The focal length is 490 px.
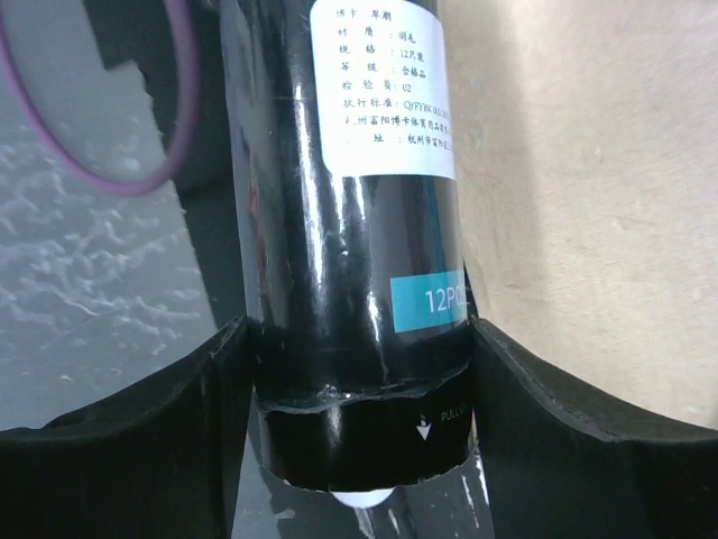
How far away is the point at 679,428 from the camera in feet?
0.226

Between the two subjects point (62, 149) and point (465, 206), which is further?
point (62, 149)

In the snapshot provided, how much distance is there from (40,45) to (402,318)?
0.240 meters

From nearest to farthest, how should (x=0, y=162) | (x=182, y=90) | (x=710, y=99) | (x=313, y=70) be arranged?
(x=313, y=70), (x=710, y=99), (x=182, y=90), (x=0, y=162)

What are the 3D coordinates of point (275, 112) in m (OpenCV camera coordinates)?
(-0.021, -0.039, 0.123)

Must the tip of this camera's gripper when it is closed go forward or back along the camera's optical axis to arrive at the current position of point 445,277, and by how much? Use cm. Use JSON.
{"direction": "back", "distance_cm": 2.2}

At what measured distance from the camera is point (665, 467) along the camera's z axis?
0.159ft

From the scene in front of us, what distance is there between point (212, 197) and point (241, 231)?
10.4cm

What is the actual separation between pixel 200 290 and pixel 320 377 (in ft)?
0.468

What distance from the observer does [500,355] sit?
11.1 cm

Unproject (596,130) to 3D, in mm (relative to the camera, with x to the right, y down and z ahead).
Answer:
(94, -55, 192)

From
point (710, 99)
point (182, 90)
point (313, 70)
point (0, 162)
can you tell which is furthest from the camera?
point (0, 162)

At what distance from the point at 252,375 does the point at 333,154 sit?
0.204 ft

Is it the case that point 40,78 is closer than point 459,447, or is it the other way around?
point 459,447

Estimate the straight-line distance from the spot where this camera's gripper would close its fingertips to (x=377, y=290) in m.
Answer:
0.035

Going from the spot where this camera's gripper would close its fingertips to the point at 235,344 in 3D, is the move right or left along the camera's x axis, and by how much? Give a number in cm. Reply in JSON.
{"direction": "left", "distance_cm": 3.2}

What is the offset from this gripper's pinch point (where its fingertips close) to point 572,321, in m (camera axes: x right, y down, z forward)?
(0.090, 0.005, 0.056)

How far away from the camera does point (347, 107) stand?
12.0cm

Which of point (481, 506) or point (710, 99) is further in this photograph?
point (481, 506)

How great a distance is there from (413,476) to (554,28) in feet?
0.572

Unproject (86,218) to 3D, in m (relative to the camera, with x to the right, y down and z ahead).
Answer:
(-0.139, -0.026, 0.250)

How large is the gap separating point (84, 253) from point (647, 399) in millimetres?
277

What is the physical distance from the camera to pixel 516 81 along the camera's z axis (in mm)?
197

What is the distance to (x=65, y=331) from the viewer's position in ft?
0.867

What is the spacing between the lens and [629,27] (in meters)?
0.183

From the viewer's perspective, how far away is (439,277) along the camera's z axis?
12.5 cm

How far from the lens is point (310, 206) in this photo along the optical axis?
4.71 inches
